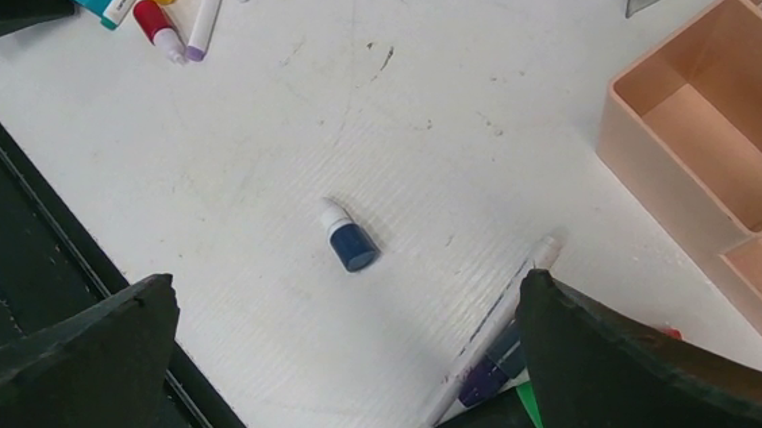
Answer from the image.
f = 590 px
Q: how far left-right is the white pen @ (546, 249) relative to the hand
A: 11 cm to the right.
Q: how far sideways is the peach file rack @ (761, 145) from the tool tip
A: 21 cm to the right.
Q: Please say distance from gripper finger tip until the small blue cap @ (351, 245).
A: 19 cm.
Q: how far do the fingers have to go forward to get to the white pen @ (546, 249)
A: 11 cm.
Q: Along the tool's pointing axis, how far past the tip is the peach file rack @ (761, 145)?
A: 13 cm.
